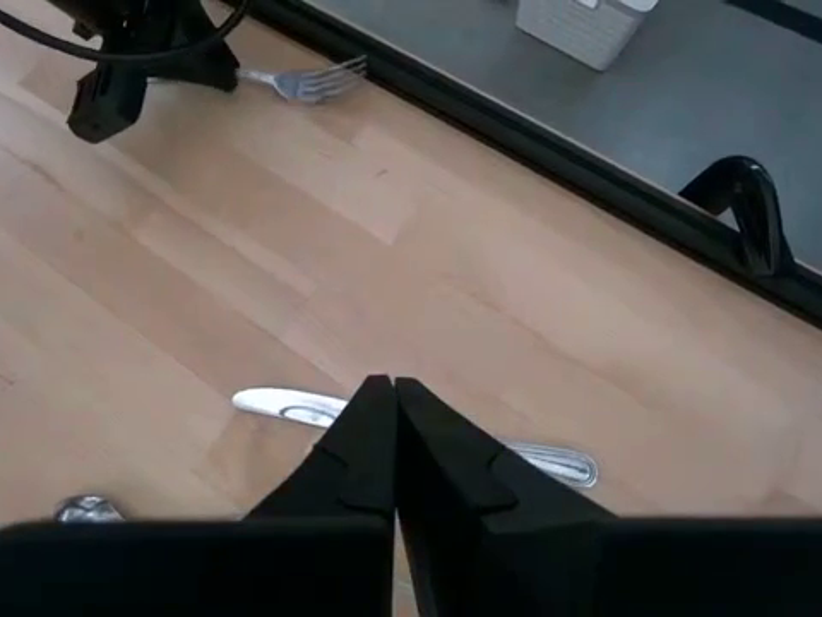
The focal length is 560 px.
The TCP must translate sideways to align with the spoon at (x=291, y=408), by 41 mm to the left.
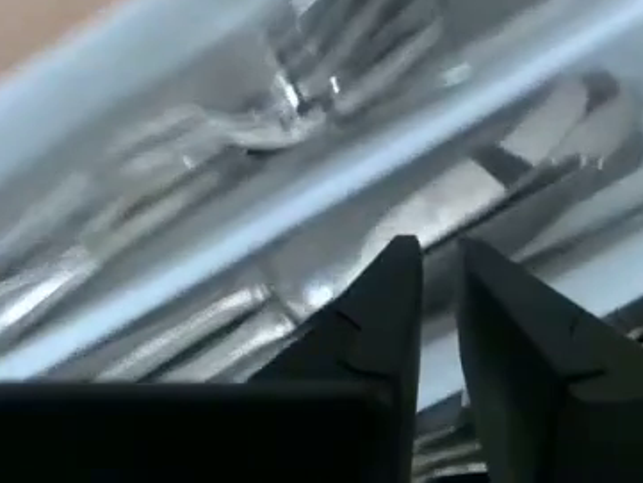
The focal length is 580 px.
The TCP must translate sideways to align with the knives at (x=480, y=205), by 17 mm to the right.
